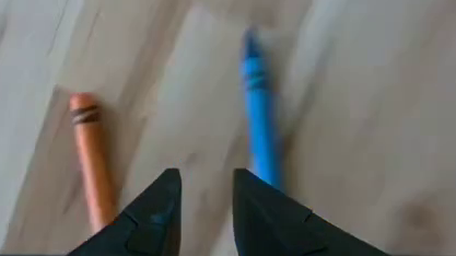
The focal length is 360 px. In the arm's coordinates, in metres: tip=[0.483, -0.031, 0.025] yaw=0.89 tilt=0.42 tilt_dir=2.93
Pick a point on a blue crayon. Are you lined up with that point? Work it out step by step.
Blue crayon: pixel (260, 117)
Spot straight below the gripper: (218, 176)
Gap right in the picture ~ 0.015 m
Gap up in the picture ~ 0.023 m
Picture right, in the arm's axes = (cos(yaw), sin(yaw)) = (cos(0.89), sin(0.89)) = (0.629, 0.777)
Picture up, in the arm's axes = (-sin(yaw), cos(yaw)) = (-0.777, 0.629)
Move = gap right * picture right + gap up * picture up = 0.015 * (0.629, 0.777) + 0.023 * (-0.777, 0.629) = (-0.008, 0.026) m
Goal = tip + move = (0.483, -0.031) + (-0.008, 0.026) = (0.475, -0.005) m
Distance to move = sqrt((-0.008)**2 + 0.026**2) = 0.027 m
Lined up (within 0.02 m)? 0.027 >= 0.02, so no
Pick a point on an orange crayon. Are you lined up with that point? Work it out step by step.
Orange crayon: pixel (91, 154)
Spot straight below the gripper: (218, 176)
Gap right in the picture ~ -0.051 m
Gap up in the picture ~ 0.009 m
Picture right, in the arm's axes = (cos(yaw), sin(yaw)) = (cos(0.89), sin(0.89)) = (0.629, 0.777)
Picture up, in the arm's axes = (-sin(yaw), cos(yaw)) = (-0.777, 0.629)
Move = gap right * picture right + gap up * picture up = -0.051 * (0.629, 0.777) + 0.009 * (-0.777, 0.629) = (-0.039, -0.034) m
Goal = tip + move = (0.483, -0.031) + (-0.039, -0.034) = (0.444, -0.065) m
Distance to move = sqrt((-0.039)**2 + (-0.034)**2) = 0.052 m
Lined up (within 0.02 m)? 0.052 >= 0.02, so no
